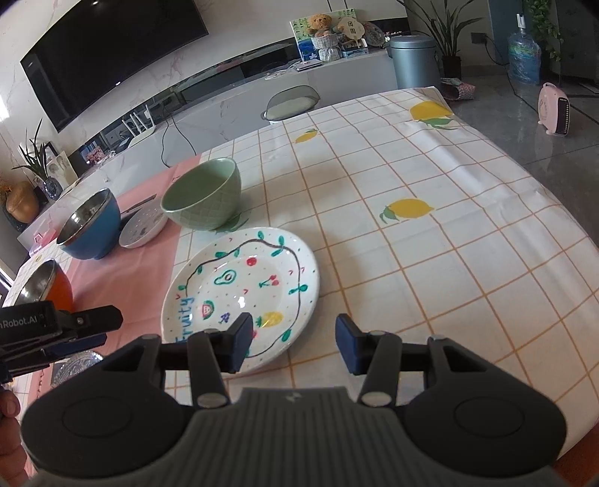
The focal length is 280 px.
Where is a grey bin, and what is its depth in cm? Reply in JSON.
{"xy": [412, 53], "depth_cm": 98.0}
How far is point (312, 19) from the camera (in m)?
1.146
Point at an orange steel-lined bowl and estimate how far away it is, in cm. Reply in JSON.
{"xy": [59, 291], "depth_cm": 26.1}
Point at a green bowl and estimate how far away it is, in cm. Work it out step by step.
Location: (204, 210)
Edge pixels: (170, 219), (240, 176)
Apparent size = √((240 - 170)² + (219 - 176)²) = 82 px
Real size ≈ 8.5 cm
Distance = focal length · real size / apparent size = 280 · 8.5 / 82 = 29.0 cm
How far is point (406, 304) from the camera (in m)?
0.183
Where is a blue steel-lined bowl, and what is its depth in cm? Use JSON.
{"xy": [90, 232], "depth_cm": 31.9}
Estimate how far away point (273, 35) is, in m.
1.230
